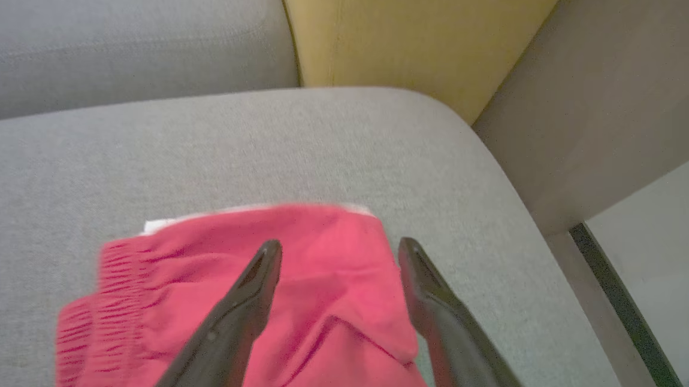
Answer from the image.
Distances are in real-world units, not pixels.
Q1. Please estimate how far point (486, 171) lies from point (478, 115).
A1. approx. 10.7 in

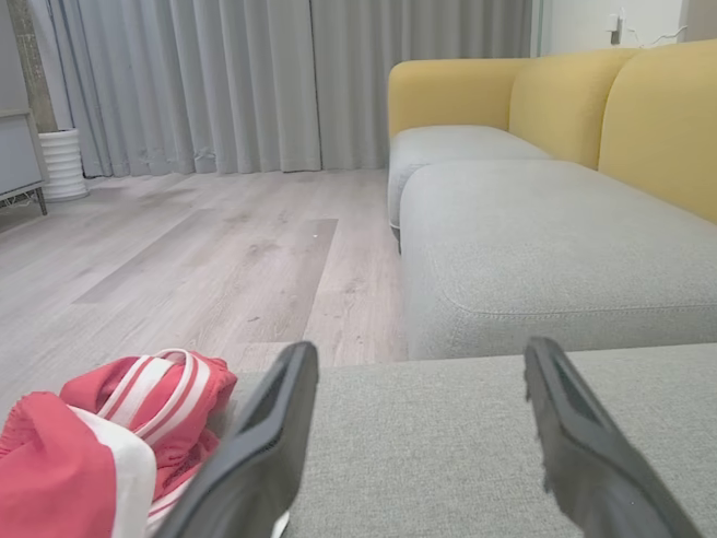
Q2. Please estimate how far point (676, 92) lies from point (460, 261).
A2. approx. 30.9 in

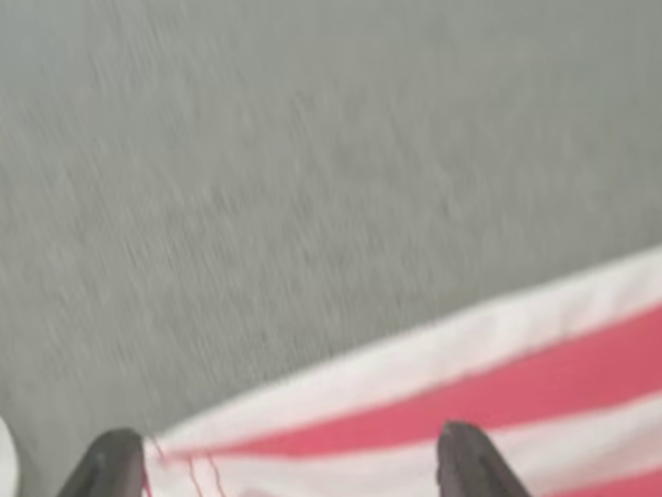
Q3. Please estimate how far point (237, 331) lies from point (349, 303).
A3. approx. 1.3 in

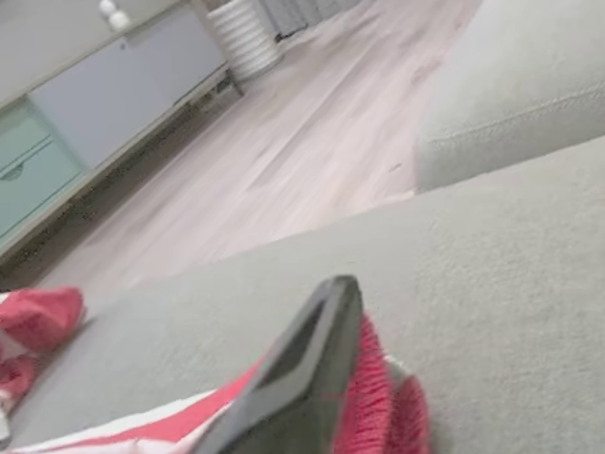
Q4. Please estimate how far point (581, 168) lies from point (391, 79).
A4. approx. 77.8 in

